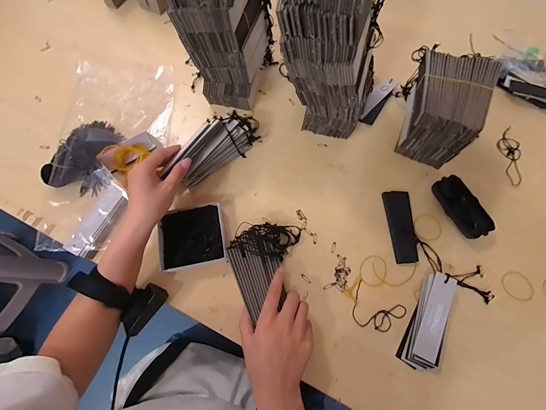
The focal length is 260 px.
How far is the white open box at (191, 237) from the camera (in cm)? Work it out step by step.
Edges: (158, 243), (223, 231)
Actual size ≈ 11.1 cm
Size in the image = √((223 − 158)² + (243 − 231)²) = 66 px
Depth = focal length × actual size ÷ size in the image = 260 × 11.1 ÷ 66 = 43.7 cm
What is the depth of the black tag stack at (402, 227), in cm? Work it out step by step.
Edges: (394, 191), (408, 263)
Actual size ≈ 12.8 cm
Size in the image = √((408 − 394)² + (263 − 191)²) = 73 px
Depth = focal length × actual size ÷ size in the image = 260 × 12.8 ÷ 73 = 45.6 cm
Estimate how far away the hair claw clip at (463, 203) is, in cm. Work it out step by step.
Edges: (442, 177), (485, 236)
Actual size ≈ 12.7 cm
Size in the image = √((485 − 442)² + (236 − 177)²) = 73 px
Depth = focal length × actual size ÷ size in the image = 260 × 12.7 ÷ 73 = 45.2 cm
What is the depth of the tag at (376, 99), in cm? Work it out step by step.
Edges: (390, 78), (362, 123)
Actual size ≈ 11.2 cm
Size in the image = √((390 − 362)² + (123 − 78)²) = 53 px
Depth = focal length × actual size ÷ size in the image = 260 × 11.2 ÷ 53 = 54.9 cm
